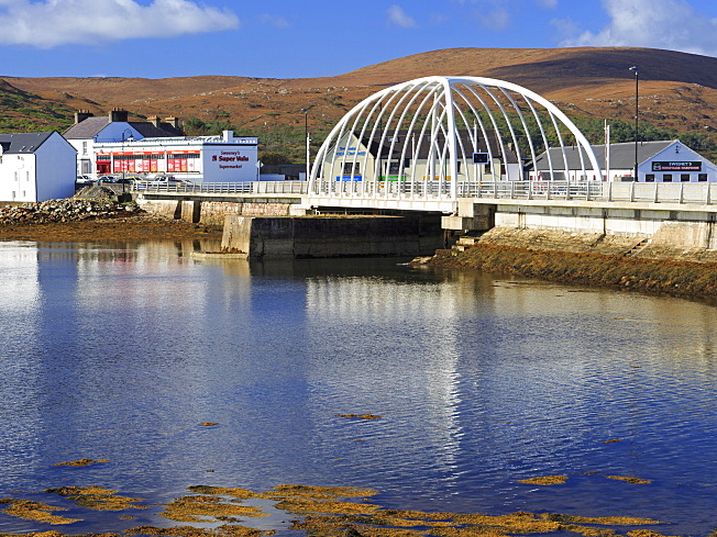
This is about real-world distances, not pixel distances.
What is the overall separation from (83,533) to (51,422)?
801cm

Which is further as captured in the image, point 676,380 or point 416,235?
point 416,235

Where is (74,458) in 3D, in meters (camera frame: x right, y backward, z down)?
(-4.86, -19.10, 3.25)

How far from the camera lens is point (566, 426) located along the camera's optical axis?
862 inches

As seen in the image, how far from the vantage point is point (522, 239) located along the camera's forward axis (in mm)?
57377

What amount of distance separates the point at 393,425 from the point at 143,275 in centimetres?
3616

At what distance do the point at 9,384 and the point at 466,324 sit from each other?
16.2 metres

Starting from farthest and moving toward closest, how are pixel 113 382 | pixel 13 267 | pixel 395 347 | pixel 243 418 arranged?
pixel 13 267, pixel 395 347, pixel 113 382, pixel 243 418

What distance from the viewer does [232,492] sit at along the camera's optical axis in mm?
16846

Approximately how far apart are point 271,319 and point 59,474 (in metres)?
21.5

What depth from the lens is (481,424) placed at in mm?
22105

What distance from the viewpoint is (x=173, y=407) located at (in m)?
23.7

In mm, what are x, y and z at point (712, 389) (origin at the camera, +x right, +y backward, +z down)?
(7901, -25737, 2713)

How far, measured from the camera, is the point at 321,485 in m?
17.4

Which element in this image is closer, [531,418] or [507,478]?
[507,478]

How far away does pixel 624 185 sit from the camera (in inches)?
2047

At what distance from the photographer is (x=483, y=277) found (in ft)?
175

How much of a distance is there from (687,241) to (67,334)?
2578cm

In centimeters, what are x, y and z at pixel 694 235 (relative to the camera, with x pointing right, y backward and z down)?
(1362, -4681, -133)

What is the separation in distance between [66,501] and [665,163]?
70737mm

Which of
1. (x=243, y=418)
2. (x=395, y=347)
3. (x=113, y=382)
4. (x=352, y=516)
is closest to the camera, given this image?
(x=352, y=516)

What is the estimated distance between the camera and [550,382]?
26773 mm

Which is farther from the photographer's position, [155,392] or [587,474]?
[155,392]
